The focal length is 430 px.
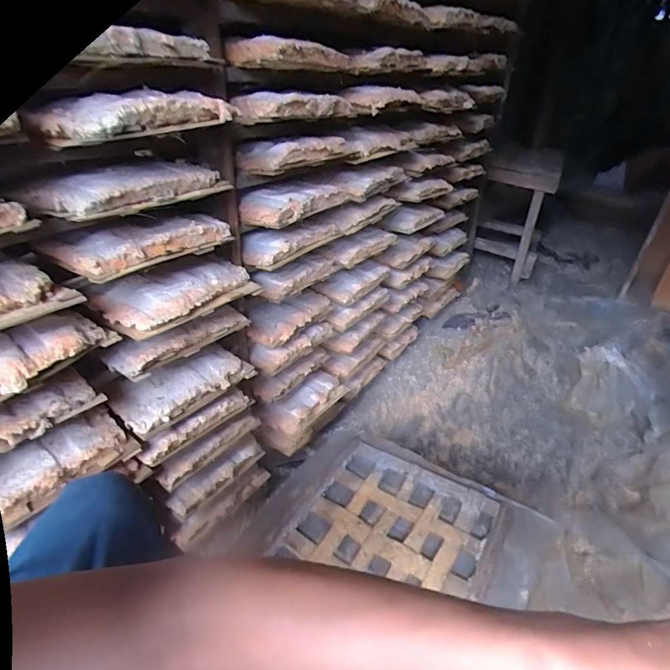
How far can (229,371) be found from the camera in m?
0.76

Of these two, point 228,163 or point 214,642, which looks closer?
point 214,642

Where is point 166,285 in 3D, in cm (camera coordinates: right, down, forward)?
(-24.5, -7.2, 62.6)

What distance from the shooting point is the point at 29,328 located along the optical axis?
1.713 feet

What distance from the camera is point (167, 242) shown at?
564mm

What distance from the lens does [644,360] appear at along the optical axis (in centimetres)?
144.3

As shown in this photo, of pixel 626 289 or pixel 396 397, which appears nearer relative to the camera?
pixel 396 397

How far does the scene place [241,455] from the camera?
2.886ft

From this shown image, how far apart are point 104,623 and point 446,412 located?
110.4cm

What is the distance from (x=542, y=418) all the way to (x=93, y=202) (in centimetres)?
120.8

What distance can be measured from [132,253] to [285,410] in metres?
0.55

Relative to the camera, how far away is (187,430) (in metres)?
0.71

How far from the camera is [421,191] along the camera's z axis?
1.10 m

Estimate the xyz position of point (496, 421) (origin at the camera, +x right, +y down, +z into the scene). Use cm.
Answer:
(45.6, 24.4, 121.9)

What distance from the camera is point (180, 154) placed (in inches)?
23.35

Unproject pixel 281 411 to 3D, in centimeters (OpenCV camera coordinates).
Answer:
(-12.4, 17.7, 99.1)

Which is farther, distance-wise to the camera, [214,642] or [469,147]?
[469,147]

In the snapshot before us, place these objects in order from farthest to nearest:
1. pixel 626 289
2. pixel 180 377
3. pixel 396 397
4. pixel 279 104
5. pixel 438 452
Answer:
pixel 626 289 → pixel 396 397 → pixel 438 452 → pixel 180 377 → pixel 279 104

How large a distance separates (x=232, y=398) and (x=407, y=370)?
0.75m

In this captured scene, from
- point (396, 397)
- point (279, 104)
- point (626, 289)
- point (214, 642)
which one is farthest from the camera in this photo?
point (626, 289)

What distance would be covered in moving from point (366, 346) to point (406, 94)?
2.012 feet

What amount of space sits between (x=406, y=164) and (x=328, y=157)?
293 mm

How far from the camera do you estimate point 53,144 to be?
1.545 feet
